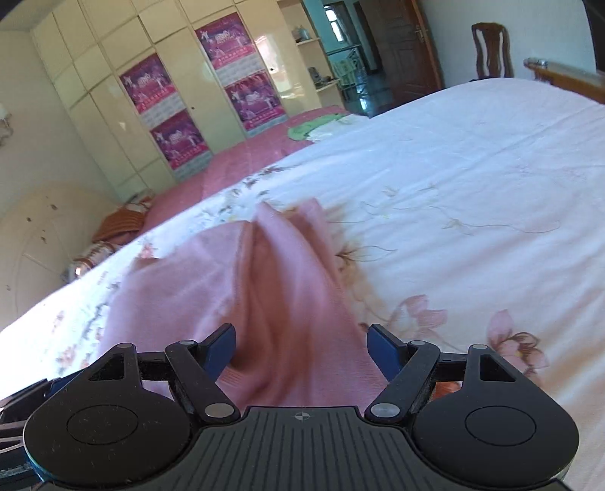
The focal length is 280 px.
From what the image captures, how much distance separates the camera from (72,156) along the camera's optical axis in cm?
163.5

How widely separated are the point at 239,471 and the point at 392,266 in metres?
0.210

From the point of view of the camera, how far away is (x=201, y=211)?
474 millimetres

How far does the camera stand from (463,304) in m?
0.176

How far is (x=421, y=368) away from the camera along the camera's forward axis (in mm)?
74

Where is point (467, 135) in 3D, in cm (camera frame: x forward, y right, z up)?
(32.5, 23.4, 17.9)

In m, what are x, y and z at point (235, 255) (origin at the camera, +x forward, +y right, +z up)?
(0.258, -0.062, 0.005)

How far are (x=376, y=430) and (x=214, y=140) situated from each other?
8.508ft

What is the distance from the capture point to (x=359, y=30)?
3.402 meters

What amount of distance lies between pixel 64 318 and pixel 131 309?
41.0 cm

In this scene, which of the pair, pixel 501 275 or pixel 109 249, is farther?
pixel 109 249

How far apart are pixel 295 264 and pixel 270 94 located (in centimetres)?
242.6

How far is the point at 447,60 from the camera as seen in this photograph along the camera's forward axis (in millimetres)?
1919

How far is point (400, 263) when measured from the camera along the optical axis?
0.226m

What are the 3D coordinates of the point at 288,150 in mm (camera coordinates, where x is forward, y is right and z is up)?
(1290, -70, 530)

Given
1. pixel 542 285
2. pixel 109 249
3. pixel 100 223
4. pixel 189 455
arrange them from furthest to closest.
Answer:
pixel 100 223, pixel 109 249, pixel 542 285, pixel 189 455

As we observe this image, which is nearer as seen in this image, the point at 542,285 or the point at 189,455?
the point at 189,455

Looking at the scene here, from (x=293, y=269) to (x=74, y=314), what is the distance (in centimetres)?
50.7

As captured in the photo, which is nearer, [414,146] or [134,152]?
[414,146]

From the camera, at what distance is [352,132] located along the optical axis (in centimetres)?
46.6

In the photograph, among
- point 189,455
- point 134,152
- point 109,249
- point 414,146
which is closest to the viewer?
point 189,455

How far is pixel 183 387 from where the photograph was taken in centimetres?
6.5

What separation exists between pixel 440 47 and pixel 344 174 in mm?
2752
